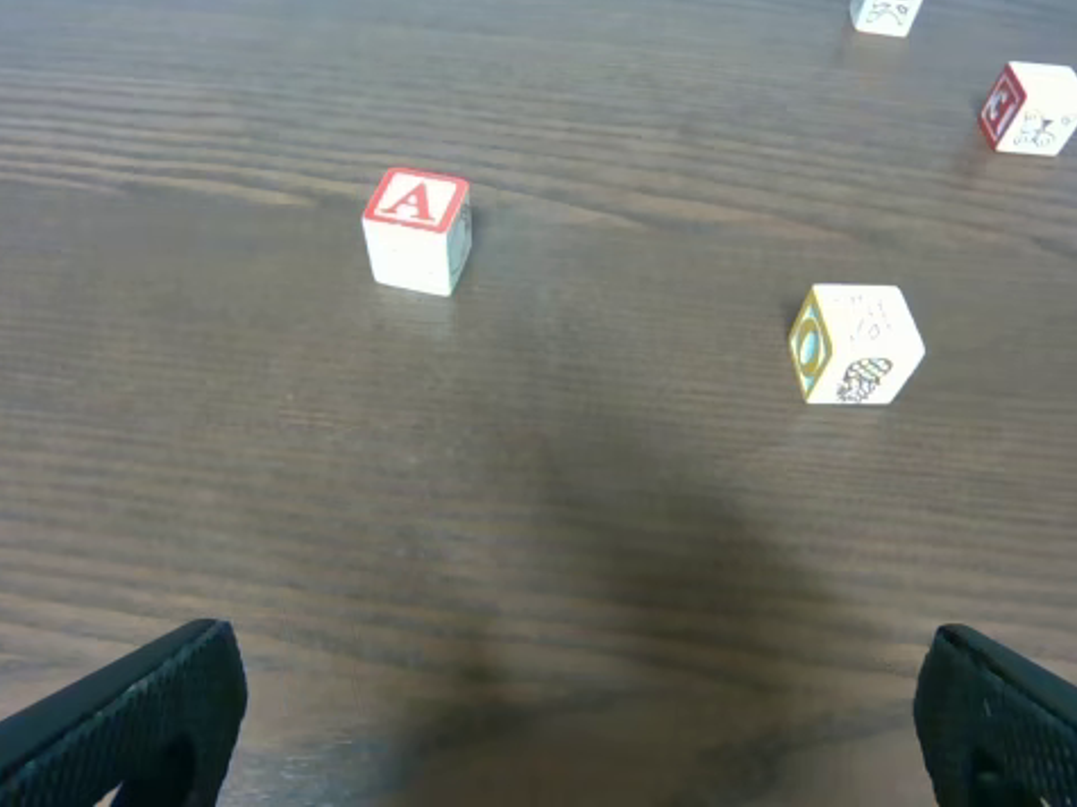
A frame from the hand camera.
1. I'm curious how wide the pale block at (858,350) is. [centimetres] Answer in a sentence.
The real width of the pale block at (858,350) is roughly 4.4 cm.
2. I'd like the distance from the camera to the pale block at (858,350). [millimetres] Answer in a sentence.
The distance from the camera to the pale block at (858,350) is 230 mm.
